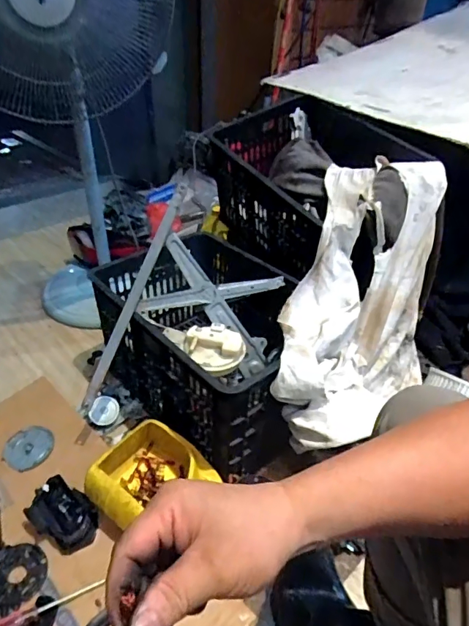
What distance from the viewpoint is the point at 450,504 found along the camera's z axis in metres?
0.30

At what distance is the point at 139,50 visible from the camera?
37.21 inches

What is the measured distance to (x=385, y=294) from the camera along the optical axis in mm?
958

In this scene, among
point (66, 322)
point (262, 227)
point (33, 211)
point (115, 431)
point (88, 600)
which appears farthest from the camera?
point (33, 211)

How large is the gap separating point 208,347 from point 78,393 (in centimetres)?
44.1

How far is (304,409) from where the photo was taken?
2.634 ft

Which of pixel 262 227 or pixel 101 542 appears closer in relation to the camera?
pixel 101 542

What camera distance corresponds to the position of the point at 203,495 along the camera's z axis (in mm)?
270

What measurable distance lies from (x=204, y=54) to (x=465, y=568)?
1.72 metres

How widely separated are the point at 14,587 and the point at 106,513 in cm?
17.3

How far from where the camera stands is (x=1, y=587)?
70.5 centimetres

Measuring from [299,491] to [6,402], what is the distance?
0.90 m

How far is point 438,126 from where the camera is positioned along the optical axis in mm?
1076

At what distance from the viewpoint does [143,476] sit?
86.4 cm

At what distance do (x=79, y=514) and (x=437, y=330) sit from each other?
953 millimetres

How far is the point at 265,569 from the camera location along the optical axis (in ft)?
0.87

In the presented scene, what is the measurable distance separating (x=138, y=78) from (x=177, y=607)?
105.8 cm

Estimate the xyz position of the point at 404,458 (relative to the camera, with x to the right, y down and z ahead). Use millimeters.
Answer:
(118, 101, 317)

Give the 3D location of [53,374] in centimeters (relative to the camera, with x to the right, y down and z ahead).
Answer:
(-46.9, 15.8, 114.2)

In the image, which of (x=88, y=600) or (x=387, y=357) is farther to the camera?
(x=387, y=357)

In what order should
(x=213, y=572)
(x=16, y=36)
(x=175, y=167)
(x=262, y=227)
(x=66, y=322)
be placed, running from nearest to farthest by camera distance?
(x=213, y=572), (x=16, y=36), (x=262, y=227), (x=66, y=322), (x=175, y=167)

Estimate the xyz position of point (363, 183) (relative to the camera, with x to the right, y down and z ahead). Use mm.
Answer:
(276, -280, 961)
